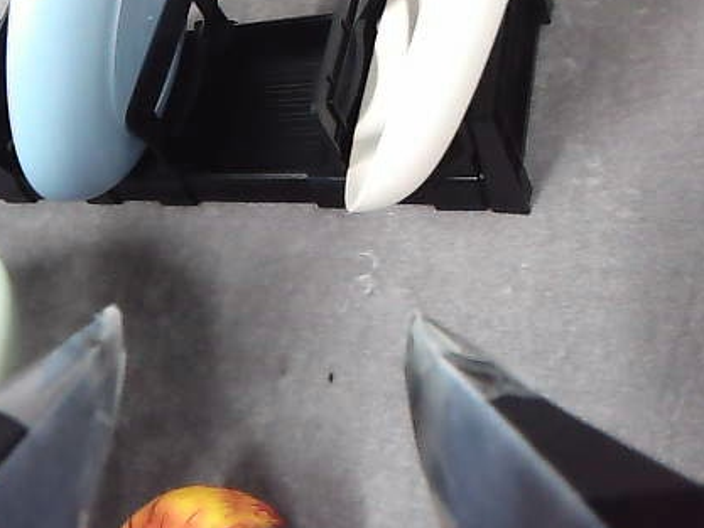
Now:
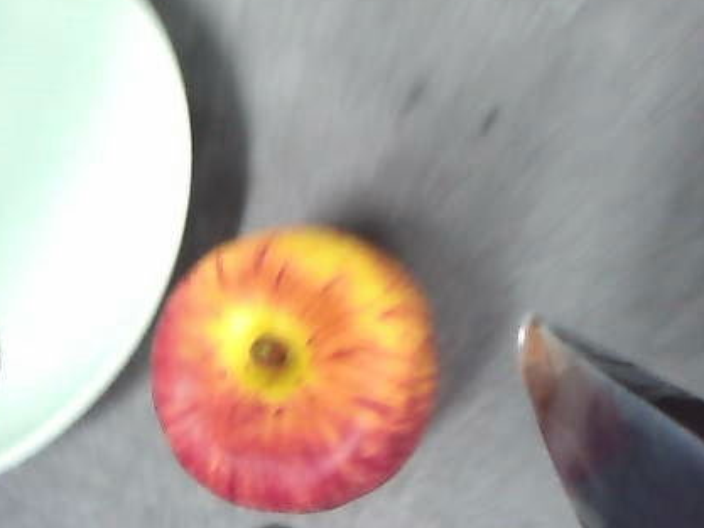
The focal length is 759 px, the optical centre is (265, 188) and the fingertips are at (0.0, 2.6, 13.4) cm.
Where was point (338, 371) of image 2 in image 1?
out of view
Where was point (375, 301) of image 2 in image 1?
[219, 523]
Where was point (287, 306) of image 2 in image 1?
out of view
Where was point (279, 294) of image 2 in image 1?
out of view
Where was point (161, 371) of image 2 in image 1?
out of view
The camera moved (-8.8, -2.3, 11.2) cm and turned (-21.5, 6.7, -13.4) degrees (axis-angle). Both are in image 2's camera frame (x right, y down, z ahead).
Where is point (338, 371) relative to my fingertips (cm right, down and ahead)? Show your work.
Match in image 1: out of view, so can't triangulate
Depth by eye ≈ 16.9 cm
Right of the camera = (x − centre x) × depth / focal length = (338 − 265) × 16.9 / 759 = 1.6 cm
Down from the camera = (y − centre y) × depth / focal length = (371 − 188) × 16.9 / 759 = 4.1 cm
From the fingertips = (right, down, depth) − fingertips = (1.6, 4.1, 16.9) − (0.0, 2.6, 13.4) = (1.6, 1.5, 3.5) cm
Is that point where the fingertips would close? no
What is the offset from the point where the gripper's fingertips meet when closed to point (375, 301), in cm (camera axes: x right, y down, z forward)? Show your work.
Match in image 1: (219, 523)
Lens distortion: small
Without the rotation = (219, 523) rotated by (21.5, -6.7, 13.4) degrees = (96, 196)
Shift in x = 96 − 375 = -279 px
Pixels from centre = 96 − 265 = -169 px
Depth = (focal length × move right − pixels from centre × move ahead) / shift = (759 × (-8.8) − (-169) × 11.2) / (-279) = (-6679.2 − (-1892.8)) / (-279) = -4786.4 / (-279) = 17.2 cm
Right of the camera = (x − centre x) × depth / focal length = (375 − 265) × 17.2 / 759 = 2.5 cm
Down from the camera = (y − centre y) × depth / focal length = (301 − 188) × 17.2 / 759 = 2.6 cm
From the fingertips = (right, down, depth) − fingertips = (2.5, 2.6, 17.2) − (0.0, 2.6, 13.4) = (2.5, 0.0, 3.8) cm
Is that point where the fingertips would close? no
